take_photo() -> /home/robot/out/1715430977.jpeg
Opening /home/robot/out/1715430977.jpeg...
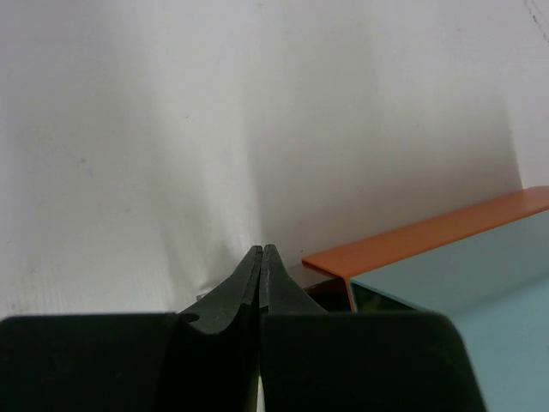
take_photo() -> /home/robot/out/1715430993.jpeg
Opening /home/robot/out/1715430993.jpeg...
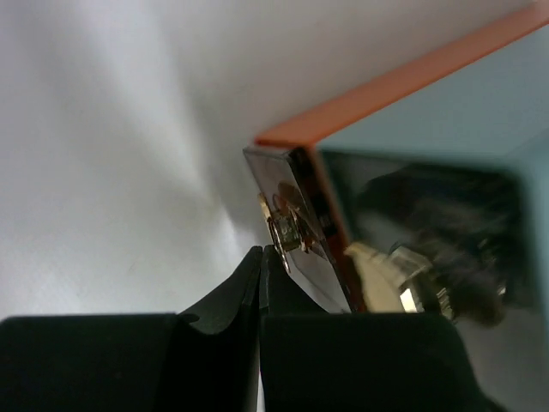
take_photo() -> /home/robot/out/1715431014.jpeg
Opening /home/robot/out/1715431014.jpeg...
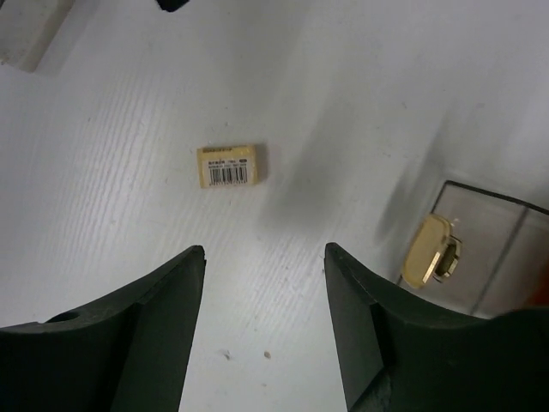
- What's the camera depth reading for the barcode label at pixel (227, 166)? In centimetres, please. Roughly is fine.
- about 18 cm
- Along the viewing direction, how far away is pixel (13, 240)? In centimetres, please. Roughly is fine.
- about 20 cm
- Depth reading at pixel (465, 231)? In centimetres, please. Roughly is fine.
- about 21 cm
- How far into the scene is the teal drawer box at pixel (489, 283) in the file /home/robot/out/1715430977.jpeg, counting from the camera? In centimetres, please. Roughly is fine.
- about 13 cm
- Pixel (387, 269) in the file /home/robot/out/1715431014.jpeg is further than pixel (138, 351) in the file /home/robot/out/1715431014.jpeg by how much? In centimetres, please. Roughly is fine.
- about 14 cm
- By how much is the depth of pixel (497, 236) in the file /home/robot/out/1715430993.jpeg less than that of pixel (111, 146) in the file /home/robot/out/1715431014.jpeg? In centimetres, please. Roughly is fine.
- 13 cm
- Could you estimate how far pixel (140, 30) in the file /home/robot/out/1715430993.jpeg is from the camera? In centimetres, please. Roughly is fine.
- about 15 cm
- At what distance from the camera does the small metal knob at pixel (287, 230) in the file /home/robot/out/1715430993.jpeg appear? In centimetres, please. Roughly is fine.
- about 16 cm
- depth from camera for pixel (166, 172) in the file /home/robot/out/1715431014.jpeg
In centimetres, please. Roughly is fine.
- about 20 cm
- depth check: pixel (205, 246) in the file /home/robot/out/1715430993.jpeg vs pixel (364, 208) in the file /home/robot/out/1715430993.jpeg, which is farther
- pixel (205, 246) in the file /home/robot/out/1715430993.jpeg
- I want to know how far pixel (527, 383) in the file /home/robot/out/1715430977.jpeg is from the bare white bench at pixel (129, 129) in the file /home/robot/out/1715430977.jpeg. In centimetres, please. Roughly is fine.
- about 24 cm
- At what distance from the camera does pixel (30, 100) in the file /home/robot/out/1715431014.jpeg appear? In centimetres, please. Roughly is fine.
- about 18 cm
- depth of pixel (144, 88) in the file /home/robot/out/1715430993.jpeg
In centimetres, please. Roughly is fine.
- about 16 cm
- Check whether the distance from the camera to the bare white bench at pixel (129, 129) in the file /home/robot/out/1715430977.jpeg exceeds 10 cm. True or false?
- true
